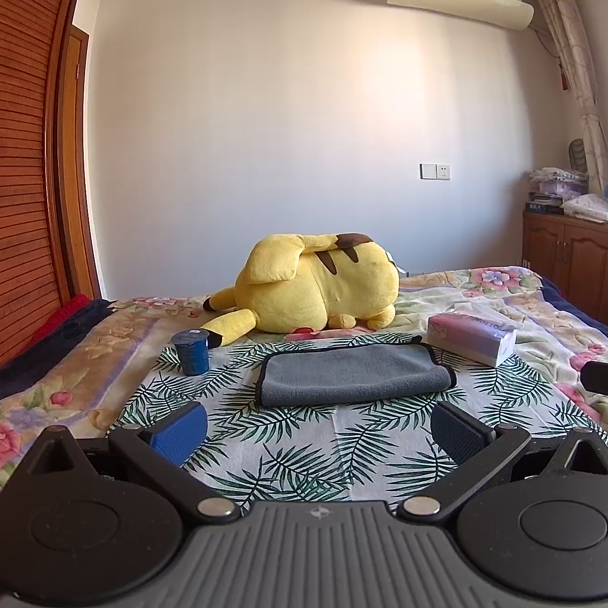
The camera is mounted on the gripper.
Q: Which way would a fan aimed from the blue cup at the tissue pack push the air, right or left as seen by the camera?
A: right
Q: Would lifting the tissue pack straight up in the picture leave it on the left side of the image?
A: no
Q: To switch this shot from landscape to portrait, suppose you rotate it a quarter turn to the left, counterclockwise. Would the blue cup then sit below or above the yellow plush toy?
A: below
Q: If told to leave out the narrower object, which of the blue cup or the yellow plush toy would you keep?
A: the yellow plush toy
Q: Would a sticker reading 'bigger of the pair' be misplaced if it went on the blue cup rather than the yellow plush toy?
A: yes
